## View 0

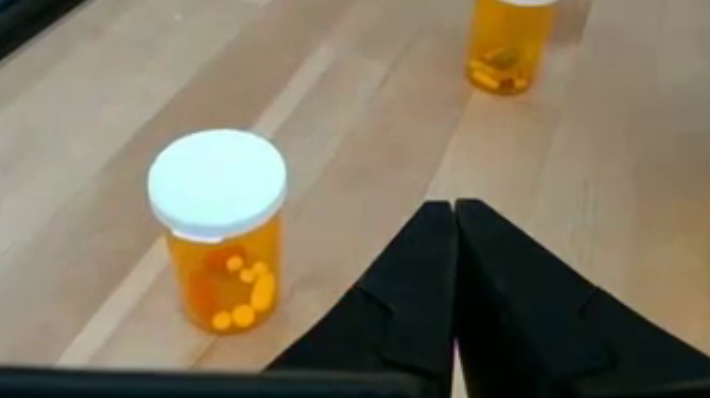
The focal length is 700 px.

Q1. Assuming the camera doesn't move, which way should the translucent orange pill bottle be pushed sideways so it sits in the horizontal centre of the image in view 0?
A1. Right

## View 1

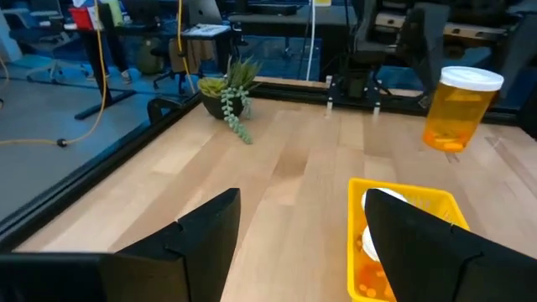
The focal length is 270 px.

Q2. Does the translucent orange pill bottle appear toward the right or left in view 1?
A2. Right

